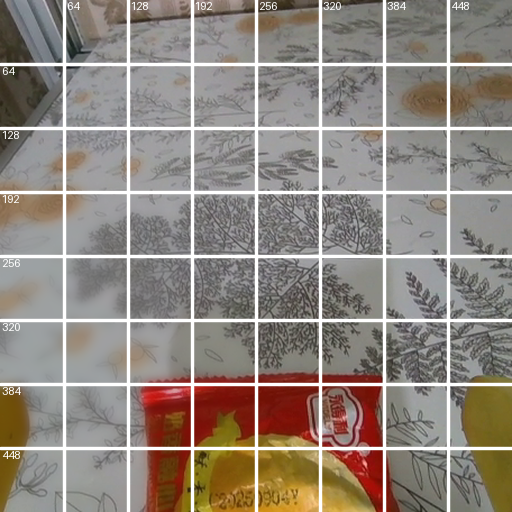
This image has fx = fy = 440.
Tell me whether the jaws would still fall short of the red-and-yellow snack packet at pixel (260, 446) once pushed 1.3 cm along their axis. yep
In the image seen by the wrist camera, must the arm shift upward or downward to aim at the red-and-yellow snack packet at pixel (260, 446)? In the picture, down.
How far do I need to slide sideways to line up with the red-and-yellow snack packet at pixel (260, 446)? Estimate: 0.6 cm to the right.
